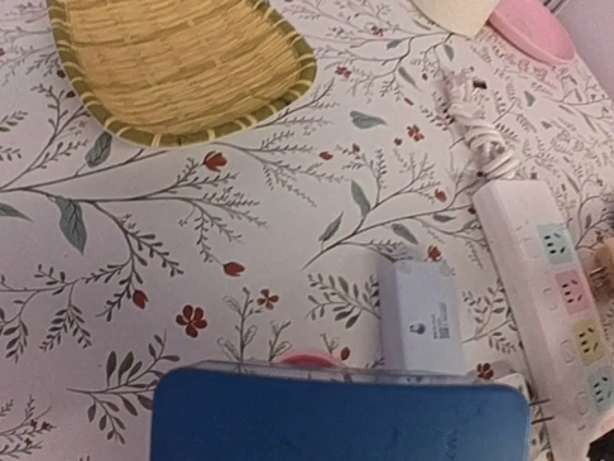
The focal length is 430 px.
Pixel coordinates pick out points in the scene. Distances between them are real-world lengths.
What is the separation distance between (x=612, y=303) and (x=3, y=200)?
51.6 cm

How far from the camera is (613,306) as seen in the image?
35.2 centimetres

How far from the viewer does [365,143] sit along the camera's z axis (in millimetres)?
325

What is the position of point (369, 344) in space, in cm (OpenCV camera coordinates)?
(3.8, 6.9, 25.4)

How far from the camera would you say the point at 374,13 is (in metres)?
0.42

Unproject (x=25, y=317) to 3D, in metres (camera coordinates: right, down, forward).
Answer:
(-0.152, 0.045, 0.195)

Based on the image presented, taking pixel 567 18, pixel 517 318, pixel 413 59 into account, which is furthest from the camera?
pixel 567 18

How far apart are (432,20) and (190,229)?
1.254 feet

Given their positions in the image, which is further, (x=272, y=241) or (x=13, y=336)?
(x=272, y=241)

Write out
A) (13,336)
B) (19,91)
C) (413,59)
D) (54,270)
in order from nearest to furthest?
(13,336)
(54,270)
(19,91)
(413,59)

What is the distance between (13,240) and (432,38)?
43.8 centimetres

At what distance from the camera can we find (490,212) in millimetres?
313

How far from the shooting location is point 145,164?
0.26 m

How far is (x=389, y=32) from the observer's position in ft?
1.34

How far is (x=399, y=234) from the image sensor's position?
0.975 feet

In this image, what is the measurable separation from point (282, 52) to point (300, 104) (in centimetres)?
4.2

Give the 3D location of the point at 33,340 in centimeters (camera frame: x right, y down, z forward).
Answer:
(-14.5, 5.6, 19.2)

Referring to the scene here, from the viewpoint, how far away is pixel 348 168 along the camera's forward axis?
0.31 m

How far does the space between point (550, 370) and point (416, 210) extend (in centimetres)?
15.5

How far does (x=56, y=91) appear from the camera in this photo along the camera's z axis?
0.846ft

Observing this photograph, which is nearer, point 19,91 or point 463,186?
point 19,91

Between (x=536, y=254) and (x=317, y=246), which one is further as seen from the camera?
(x=536, y=254)
